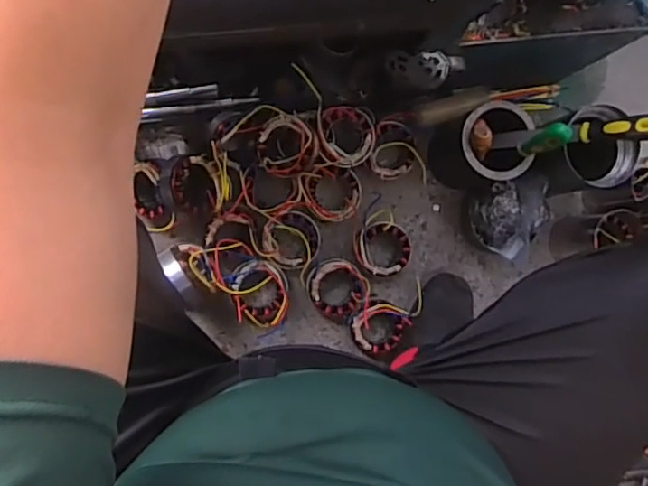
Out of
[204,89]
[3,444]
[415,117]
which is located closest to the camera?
[3,444]

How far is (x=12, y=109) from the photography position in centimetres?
17.9

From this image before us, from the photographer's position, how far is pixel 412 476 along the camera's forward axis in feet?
1.337

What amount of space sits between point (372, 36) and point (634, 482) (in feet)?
2.587

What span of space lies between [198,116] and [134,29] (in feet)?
2.310

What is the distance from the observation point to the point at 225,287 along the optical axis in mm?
867

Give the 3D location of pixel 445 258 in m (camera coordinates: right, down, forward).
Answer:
(0.202, 0.026, 0.978)

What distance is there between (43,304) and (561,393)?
480 millimetres

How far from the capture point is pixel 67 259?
0.196m

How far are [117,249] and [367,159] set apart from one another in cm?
70.7

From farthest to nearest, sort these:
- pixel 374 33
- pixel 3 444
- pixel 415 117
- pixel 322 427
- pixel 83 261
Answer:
pixel 415 117, pixel 374 33, pixel 322 427, pixel 83 261, pixel 3 444

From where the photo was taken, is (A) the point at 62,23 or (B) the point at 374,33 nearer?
(A) the point at 62,23

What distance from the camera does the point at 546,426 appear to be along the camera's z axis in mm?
539

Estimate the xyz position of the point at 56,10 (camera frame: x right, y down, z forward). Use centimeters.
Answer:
(-8.2, -7.2, 18.0)

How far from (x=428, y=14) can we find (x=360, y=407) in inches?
18.00

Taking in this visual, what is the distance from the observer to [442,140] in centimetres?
95.9

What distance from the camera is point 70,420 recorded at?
7.83 inches

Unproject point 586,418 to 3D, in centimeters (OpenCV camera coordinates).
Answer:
(24.5, 16.4, 54.5)

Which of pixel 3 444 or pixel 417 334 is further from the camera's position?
pixel 417 334

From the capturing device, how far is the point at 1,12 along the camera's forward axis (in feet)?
0.565

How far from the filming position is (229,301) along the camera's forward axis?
2.896 feet

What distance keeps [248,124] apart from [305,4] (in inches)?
8.13

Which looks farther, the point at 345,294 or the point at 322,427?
the point at 345,294
